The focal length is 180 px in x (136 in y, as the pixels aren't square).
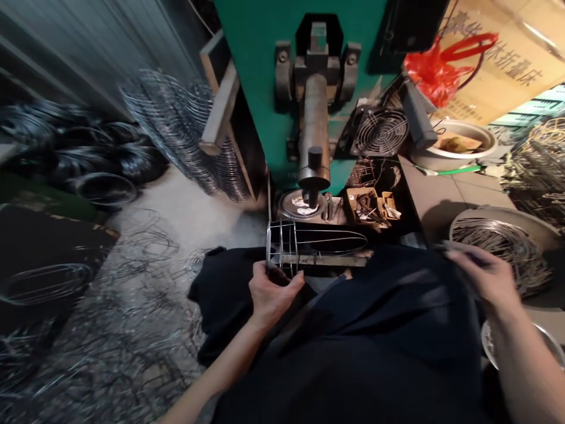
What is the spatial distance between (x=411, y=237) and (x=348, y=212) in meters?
0.300

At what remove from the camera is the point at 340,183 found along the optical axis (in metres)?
0.831

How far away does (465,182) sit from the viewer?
2.292ft

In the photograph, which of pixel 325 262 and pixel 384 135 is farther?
pixel 325 262

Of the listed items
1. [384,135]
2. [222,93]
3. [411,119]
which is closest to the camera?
[411,119]

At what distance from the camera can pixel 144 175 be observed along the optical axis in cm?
123.6

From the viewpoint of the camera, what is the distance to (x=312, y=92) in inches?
12.16

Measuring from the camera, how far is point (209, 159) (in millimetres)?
914

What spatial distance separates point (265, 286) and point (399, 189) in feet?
2.547

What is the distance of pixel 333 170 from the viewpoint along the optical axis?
741 millimetres

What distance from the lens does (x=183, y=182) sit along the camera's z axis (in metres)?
1.308

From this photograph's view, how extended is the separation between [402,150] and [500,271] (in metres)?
0.754

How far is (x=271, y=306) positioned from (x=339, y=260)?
0.594 metres

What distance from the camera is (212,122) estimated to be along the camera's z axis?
0.361 meters

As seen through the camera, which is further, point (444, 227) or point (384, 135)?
point (444, 227)

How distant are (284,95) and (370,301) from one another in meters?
0.613

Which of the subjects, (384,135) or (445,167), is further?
(445,167)

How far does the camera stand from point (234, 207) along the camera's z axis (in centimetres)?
117.6

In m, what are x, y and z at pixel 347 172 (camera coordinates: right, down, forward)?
(0.273, -0.220, 0.739)

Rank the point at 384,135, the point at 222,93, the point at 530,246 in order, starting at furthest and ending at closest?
the point at 530,246 → the point at 384,135 → the point at 222,93

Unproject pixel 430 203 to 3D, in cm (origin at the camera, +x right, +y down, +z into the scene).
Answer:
(59.3, -4.6, 66.0)

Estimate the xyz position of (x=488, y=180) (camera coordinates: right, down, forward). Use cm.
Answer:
(90.9, -18.6, 69.2)

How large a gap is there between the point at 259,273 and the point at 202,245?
846mm
